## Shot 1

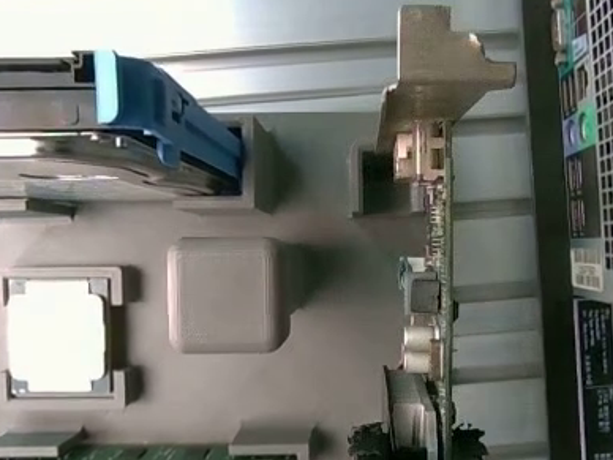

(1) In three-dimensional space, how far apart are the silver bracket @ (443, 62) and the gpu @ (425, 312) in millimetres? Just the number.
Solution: 59
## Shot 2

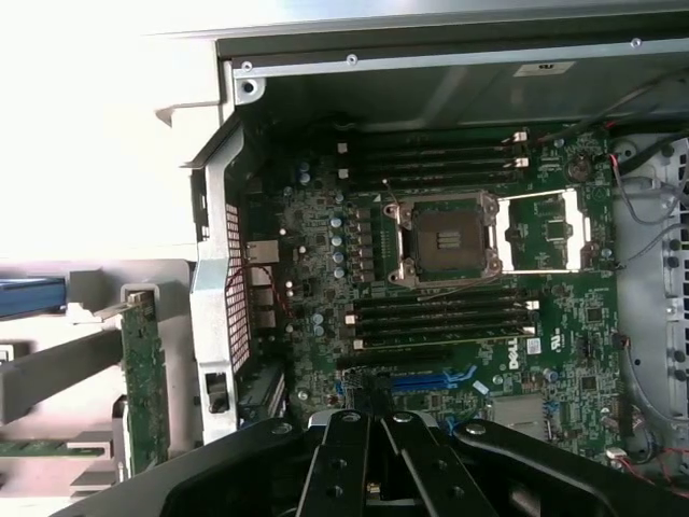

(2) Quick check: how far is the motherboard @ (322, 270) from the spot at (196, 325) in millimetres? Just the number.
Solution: 160
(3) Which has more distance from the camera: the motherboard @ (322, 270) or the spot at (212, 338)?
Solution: motherboard @ (322, 270)
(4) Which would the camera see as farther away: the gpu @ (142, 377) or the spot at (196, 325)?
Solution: gpu @ (142, 377)
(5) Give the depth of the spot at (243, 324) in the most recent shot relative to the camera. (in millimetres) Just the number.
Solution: 309
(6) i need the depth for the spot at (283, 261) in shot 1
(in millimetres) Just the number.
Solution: 161
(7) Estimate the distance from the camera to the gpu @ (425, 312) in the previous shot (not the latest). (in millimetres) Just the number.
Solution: 148
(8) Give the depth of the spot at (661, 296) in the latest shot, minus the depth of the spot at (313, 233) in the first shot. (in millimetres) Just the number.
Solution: 77
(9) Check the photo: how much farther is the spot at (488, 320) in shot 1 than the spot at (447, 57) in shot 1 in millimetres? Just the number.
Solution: 170
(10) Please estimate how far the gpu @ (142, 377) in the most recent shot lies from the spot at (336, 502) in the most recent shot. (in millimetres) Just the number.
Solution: 279
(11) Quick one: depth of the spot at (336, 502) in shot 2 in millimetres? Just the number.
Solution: 72
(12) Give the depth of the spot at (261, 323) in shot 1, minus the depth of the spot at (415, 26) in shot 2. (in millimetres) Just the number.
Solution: -43
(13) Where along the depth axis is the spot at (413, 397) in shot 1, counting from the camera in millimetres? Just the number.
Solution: 145
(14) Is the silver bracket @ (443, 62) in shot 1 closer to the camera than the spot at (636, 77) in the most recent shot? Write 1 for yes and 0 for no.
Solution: 1
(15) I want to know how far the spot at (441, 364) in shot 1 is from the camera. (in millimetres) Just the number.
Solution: 144
